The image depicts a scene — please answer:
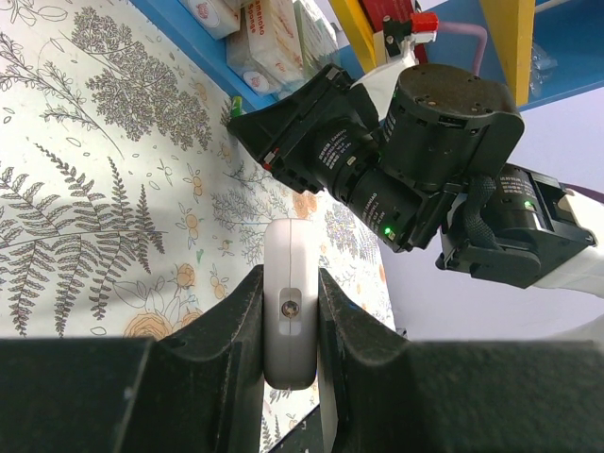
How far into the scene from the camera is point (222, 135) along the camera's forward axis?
35.2 centimetres

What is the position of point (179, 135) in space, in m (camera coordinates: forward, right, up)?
(0.297, -0.092, 0.076)

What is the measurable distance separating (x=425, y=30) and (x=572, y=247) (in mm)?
183

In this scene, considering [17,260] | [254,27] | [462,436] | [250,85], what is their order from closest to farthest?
[462,436] < [17,260] < [254,27] < [250,85]

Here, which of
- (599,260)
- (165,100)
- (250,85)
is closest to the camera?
(599,260)

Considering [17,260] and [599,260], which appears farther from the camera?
[599,260]

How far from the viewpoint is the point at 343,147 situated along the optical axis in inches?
10.68

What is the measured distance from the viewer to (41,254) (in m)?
0.183

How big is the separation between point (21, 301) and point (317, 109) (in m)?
0.220

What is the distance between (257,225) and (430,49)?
0.338 m

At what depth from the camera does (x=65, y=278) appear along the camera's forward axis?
0.628ft

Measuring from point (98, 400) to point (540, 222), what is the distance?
267 mm

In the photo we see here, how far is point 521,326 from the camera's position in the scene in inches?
28.75

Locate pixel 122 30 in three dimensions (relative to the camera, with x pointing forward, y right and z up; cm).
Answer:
(26.4, -12.4, 14.4)

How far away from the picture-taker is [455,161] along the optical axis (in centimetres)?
21.0

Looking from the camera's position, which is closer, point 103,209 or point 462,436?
point 462,436

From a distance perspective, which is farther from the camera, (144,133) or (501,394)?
(144,133)

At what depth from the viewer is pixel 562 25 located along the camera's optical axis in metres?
0.407

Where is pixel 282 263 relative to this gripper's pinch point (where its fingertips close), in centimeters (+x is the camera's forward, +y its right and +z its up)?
(-4.2, -0.2, 0.8)

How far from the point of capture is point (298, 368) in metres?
0.106

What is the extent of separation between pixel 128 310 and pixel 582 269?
0.993 ft

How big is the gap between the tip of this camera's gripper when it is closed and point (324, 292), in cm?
4.0

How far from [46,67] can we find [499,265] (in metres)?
0.299

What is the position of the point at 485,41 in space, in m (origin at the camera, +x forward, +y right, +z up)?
(0.444, 0.232, 0.229)

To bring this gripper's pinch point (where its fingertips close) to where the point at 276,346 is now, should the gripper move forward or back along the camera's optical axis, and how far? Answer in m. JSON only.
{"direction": "back", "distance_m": 0.043}

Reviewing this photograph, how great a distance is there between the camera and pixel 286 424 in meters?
0.343

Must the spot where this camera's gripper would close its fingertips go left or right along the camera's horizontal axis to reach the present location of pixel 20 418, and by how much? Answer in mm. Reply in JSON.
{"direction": "left", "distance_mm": 21}
